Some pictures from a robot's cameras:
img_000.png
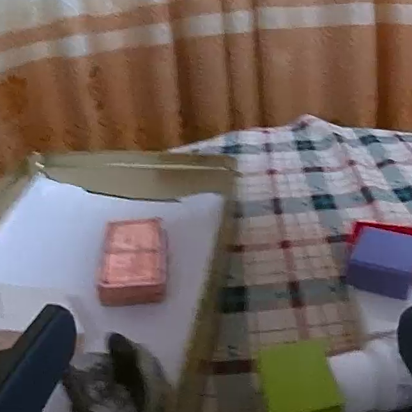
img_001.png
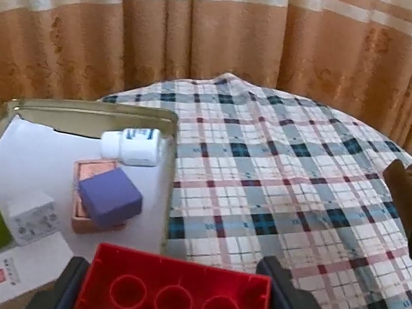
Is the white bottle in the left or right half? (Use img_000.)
Right
